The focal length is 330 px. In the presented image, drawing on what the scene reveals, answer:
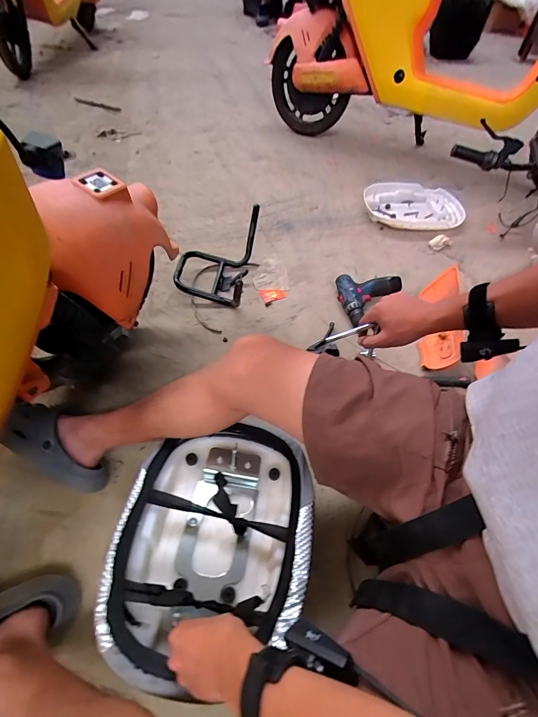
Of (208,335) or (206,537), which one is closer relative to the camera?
(206,537)

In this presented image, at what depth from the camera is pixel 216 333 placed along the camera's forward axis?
89.1cm

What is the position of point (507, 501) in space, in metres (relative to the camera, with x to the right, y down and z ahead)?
(0.174, 0.104, 0.228)

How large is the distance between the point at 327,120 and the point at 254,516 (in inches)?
78.89

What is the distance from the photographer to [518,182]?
4.415ft

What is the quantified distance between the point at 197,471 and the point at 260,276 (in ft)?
2.183

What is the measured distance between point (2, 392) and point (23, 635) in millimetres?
335

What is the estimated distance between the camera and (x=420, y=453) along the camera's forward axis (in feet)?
1.138

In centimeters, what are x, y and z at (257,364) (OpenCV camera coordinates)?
(-1.4, 0.9, 46.8)

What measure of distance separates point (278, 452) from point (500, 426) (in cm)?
40.4

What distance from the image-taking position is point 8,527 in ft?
1.952

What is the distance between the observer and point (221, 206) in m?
1.328

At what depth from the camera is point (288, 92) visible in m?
1.934

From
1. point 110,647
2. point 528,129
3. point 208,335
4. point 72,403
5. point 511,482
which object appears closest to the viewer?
point 511,482

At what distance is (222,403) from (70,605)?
39.3 centimetres

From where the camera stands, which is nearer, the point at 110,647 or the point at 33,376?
the point at 110,647

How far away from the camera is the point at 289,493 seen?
55.0 centimetres

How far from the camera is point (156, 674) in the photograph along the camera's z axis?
35.2cm

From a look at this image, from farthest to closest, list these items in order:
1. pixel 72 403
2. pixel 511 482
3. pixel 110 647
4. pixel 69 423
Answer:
pixel 72 403, pixel 69 423, pixel 110 647, pixel 511 482

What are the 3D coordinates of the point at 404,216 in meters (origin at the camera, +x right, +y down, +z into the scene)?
(0.519, -0.540, 1.296)

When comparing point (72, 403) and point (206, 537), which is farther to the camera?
point (72, 403)

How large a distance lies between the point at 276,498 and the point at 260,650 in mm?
269

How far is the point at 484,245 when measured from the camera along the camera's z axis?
120.3 cm
